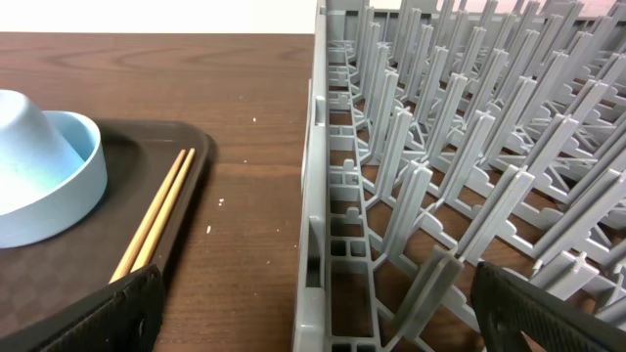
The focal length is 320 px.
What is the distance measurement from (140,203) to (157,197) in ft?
0.053

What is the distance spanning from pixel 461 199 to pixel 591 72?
0.347 meters

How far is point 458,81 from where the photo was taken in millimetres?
241

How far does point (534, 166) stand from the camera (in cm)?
23.0

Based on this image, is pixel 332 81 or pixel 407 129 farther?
pixel 332 81

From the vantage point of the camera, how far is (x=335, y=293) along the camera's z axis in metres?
0.202

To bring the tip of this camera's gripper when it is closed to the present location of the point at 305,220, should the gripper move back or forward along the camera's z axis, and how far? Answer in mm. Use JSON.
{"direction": "forward", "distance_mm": 37}

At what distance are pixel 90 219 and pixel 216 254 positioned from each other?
10.9cm

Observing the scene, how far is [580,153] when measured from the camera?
298 millimetres

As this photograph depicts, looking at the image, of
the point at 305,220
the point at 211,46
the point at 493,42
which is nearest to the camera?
the point at 305,220

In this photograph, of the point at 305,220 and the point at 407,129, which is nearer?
the point at 305,220

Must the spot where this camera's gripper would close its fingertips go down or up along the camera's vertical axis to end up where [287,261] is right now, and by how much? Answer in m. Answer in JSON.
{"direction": "down", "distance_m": 0.028}

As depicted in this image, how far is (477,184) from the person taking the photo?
27.0 cm

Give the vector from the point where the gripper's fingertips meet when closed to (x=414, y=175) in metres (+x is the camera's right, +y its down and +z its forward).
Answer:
(0.054, -0.034, 0.070)

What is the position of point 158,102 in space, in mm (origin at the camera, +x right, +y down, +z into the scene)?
(-181, -87, 378)

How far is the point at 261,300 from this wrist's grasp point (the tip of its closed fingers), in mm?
126

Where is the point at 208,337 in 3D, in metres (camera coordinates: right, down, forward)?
(-0.061, 0.098, 0.190)

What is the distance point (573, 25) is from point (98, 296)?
614 millimetres

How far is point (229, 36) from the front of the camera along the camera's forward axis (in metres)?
0.529

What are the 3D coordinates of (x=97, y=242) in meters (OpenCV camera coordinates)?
(-0.157, 0.051, 0.233)

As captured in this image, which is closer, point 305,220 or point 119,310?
point 119,310

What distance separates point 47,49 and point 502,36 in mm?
646

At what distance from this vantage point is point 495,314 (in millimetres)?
84

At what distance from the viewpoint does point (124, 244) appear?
0.761 feet

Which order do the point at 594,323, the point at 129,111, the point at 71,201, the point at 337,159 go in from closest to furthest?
the point at 594,323, the point at 71,201, the point at 337,159, the point at 129,111

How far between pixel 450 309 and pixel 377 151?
0.143m

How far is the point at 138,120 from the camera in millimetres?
336
